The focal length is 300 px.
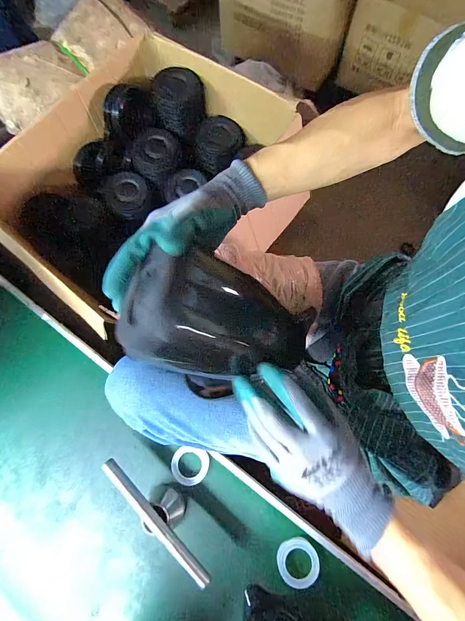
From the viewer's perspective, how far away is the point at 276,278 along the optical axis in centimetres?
44.5

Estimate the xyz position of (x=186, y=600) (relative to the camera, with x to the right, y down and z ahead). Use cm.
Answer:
(-6.6, 41.3, 42.8)

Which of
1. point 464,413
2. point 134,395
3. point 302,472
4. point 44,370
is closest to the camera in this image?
point 464,413

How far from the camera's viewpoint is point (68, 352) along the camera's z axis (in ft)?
1.837

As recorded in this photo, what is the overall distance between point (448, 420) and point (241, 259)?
0.987 feet

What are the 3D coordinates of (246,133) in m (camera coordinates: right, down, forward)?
(0.039, -0.491, 0.831)

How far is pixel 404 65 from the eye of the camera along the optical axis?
4.351ft

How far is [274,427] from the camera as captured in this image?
0.947 ft

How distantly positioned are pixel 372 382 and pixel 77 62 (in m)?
1.181

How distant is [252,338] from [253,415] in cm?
7.9

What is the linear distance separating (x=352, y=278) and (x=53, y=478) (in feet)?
1.851

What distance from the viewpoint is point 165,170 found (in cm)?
81.4

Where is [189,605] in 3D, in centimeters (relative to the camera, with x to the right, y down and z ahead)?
(-6.2, 41.9, 42.6)

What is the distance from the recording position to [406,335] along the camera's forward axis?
316 mm

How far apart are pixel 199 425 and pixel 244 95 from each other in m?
0.787

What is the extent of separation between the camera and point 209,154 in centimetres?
83.1

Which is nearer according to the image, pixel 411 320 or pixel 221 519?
pixel 411 320

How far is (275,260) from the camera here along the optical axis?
46.5 centimetres

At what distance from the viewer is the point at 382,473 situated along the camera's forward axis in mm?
415

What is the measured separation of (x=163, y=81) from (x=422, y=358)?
2.898ft

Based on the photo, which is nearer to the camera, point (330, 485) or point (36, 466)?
point (330, 485)

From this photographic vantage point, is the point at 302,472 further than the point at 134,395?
No

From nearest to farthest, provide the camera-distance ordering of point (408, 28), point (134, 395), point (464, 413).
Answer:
point (464, 413)
point (134, 395)
point (408, 28)
